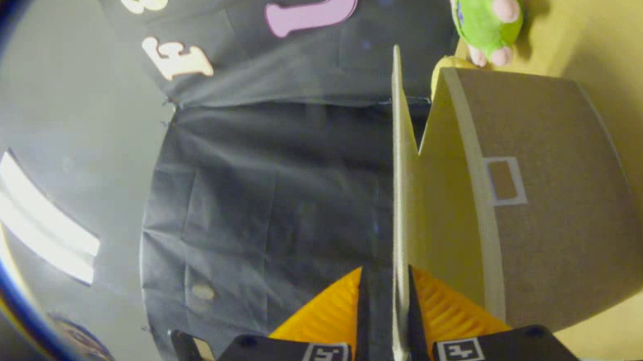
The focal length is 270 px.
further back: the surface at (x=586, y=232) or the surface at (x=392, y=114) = the surface at (x=392, y=114)
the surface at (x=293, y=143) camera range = 104.9 cm
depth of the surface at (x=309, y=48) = 88.0 cm
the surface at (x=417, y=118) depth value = 100.9 cm
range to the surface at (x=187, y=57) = 97.3 cm
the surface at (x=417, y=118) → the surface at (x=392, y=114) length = 10.3 cm
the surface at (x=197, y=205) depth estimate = 103.3 cm
